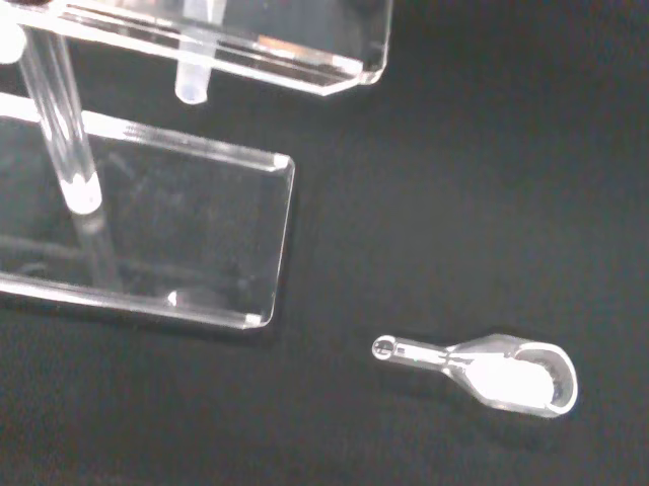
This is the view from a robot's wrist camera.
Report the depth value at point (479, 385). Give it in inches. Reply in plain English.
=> Its depth is about 12.6 in.
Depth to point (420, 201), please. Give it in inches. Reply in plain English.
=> Its depth is about 14.1 in.
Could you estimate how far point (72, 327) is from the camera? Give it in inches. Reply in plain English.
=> It's about 11.4 in away.
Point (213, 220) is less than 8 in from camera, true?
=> no
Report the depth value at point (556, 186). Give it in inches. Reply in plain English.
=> Roughly 15.1 in.
